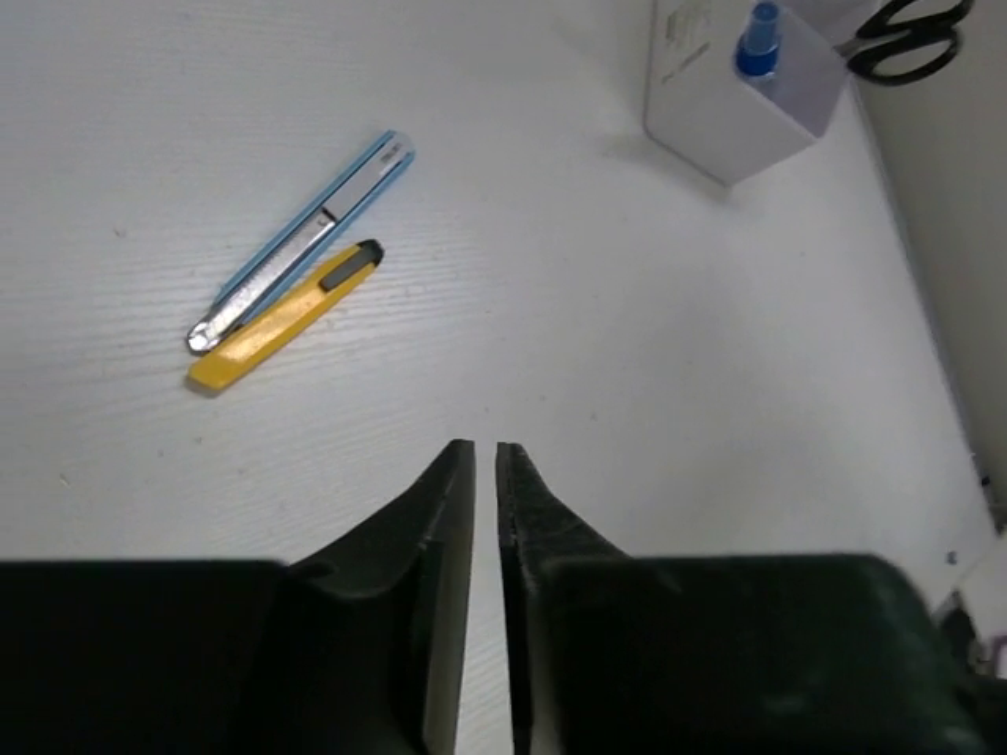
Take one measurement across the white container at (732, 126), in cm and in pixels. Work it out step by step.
Actual size: about 12.3 cm
Edge pixels: (649, 92), (841, 92)
Size in the image = 841 - 649 = 192 px
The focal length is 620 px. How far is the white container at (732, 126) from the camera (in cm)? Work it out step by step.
Depth = focal length * actual size / size in the image = 620 * 12.3 / 192 = 39.7 cm
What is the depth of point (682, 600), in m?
0.032
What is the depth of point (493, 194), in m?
0.333
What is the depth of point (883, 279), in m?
0.559
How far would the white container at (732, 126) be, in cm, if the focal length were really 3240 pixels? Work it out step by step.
Depth = focal length * actual size / size in the image = 3240 * 12.3 / 192 = 207.6 cm
